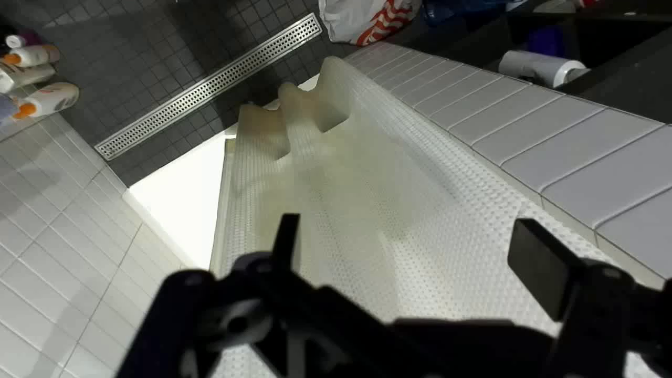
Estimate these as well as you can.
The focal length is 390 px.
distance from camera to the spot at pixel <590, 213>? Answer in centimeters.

Looks like 35.4 centimeters.

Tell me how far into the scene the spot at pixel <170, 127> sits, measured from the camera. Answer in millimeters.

I'd estimate 1504 millimeters.

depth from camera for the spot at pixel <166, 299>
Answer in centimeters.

I'd estimate 9.6 centimeters.

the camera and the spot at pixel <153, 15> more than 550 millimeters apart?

Yes.

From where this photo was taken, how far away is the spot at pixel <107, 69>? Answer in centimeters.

Roughly 138.2 centimeters.

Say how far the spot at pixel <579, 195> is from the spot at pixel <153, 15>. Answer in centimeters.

Best guess: 141.8 centimeters.

